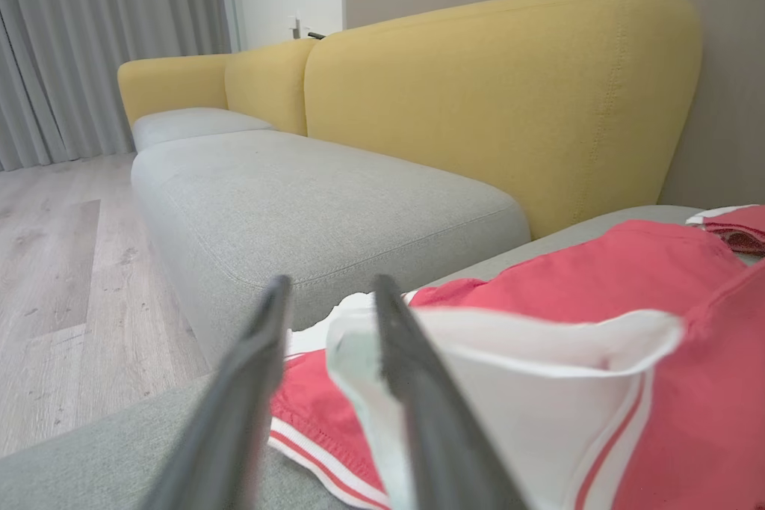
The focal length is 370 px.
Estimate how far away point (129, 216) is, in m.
1.640
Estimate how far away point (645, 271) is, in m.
0.315
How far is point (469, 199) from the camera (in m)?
0.610
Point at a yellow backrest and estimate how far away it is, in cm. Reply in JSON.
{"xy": [524, 92], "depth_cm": 64.5}
